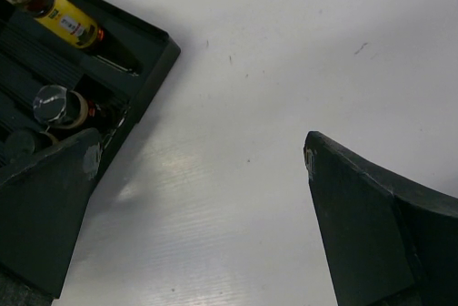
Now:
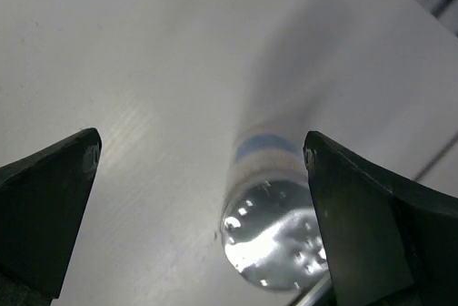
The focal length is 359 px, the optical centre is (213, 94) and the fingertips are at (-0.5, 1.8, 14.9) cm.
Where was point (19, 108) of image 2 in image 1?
[214, 117]
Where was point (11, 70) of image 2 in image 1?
[225, 90]
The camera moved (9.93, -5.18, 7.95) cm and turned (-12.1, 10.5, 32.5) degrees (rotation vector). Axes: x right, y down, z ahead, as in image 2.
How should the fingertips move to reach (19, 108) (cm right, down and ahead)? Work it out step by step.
In image 1: (214, 117)
Lens distortion: small
Corrected for the turn = (214, 117) rotated by (12.1, -10.5, -32.5) degrees = (142, 59)
Shift in x = 142 − 19 = 123 px
Pixels from centre = 142 − 213 = -71 px
Depth = (focal length × move right − pixels from centre × move ahead) / shift = (359 × 9.93 − (-71) × 7.95) / 123 = (3564.87 − (-564.45)) / 123 = 4129.32 / 123 = 33.6 cm
Right of the camera ≈ -18.4 cm
Down from the camera ≈ 1.3 cm
From the fingertips = (right, down, depth) − fingertips = (-18.4, 1.3, 33.6) − (-0.5, 1.8, 14.9) = (-17.9, -0.5, 18.7) cm
Would closing now pinch that exact spot? no
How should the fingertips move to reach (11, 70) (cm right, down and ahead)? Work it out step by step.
In image 1: (225, 90)
Lens distortion: small
Corrected for the turn = (225, 90) rotated by (12.1, -10.5, -32.5) degrees = (136, 29)
Shift in x = 136 − 11 = 125 px
Pixels from centre = 136 − 213 = -77 px
Depth = (focal length × move right − pixels from centre × move ahead) / shift = (359 × 9.93 − (-77) × 7.95) / 125 = (3564.87 − (-612.15)) / 125 = 4177.02 / 125 = 33.4 cm
Right of the camera ≈ -19.1 cm
Down from the camera ≈ -2.3 cm
From the fingertips = (right, down, depth) − fingertips = (-19.1, -2.3, 33.4) − (-0.5, 1.8, 14.9) = (-18.6, -4.1, 18.5) cm
Would closing now pinch that exact spot? no
